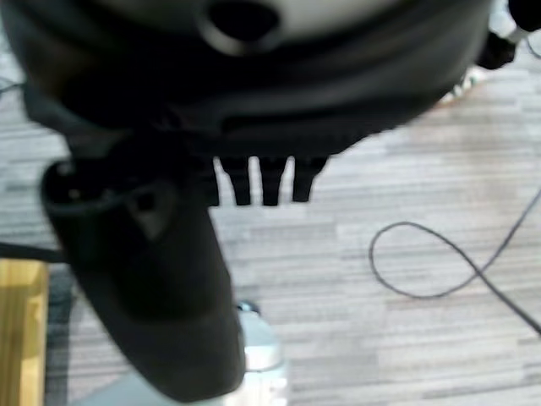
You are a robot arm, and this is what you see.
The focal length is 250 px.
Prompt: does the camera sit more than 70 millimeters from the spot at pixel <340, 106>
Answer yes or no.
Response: No.

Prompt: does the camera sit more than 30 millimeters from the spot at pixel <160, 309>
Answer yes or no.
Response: Yes.

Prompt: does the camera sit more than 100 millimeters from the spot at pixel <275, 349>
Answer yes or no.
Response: Yes.

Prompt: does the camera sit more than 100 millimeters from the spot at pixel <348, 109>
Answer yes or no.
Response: No.

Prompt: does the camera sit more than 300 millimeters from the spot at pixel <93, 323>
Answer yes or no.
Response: Yes.

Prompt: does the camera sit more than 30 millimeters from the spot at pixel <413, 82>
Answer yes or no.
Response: Yes.

